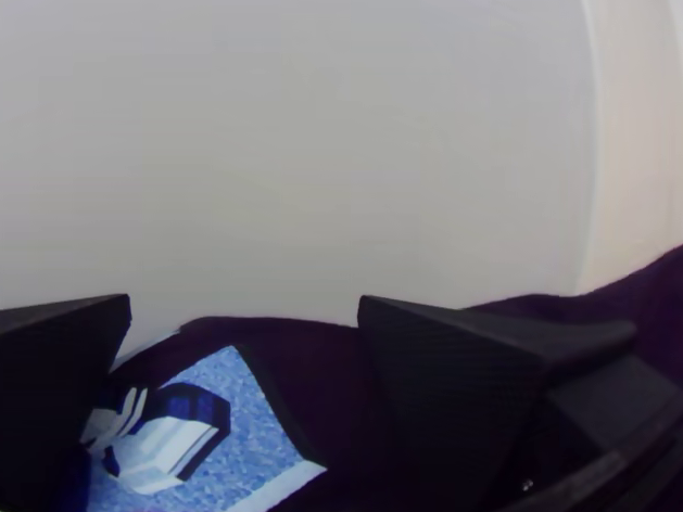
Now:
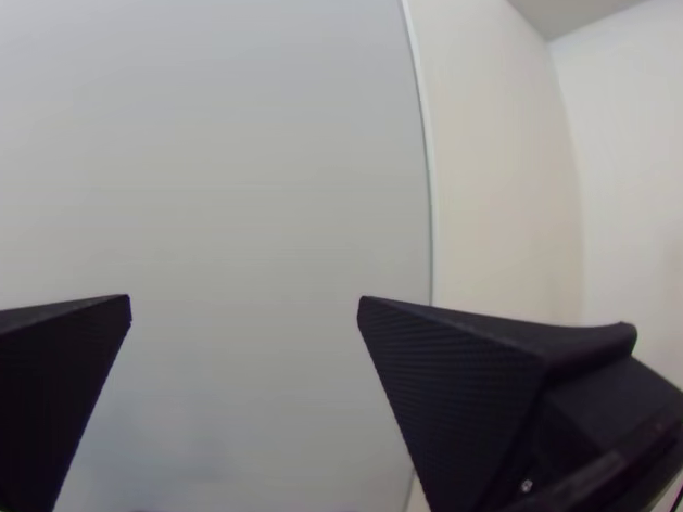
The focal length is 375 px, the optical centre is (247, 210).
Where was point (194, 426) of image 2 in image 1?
[415, 160]
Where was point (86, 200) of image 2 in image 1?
out of view
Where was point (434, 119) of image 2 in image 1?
out of view
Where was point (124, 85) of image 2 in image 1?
out of view
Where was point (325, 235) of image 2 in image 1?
[523, 7]
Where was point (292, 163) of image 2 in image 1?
out of view
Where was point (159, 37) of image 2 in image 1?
out of view
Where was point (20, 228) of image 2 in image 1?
out of view
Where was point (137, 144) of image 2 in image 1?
out of view
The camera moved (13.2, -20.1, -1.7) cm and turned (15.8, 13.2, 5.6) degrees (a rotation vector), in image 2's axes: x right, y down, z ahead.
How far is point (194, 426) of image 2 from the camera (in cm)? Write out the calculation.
In image 1: (415, 160)
Lens distortion: too large to triangulate
Depth ~ 35.4 cm
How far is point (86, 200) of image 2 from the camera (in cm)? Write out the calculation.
In image 1: out of view, so can't triangulate
Depth ~ 34.1 cm
